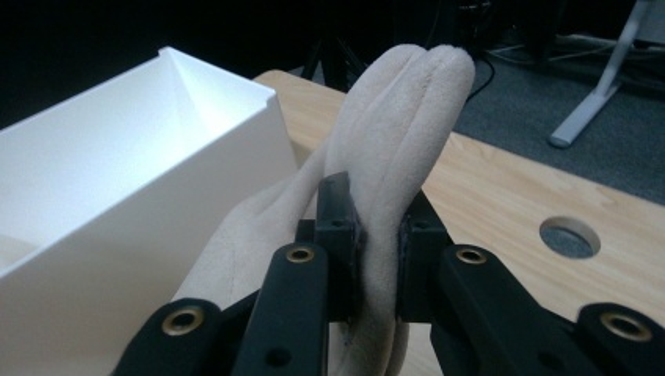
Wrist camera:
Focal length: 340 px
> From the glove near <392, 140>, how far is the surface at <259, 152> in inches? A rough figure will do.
9 in.
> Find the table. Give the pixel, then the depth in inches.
<502, 195>, 15 in
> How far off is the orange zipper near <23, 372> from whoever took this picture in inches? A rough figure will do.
I don't see any orange zipper in this image.
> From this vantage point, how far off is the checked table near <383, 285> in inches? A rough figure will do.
No checked table in view, so I can't say.
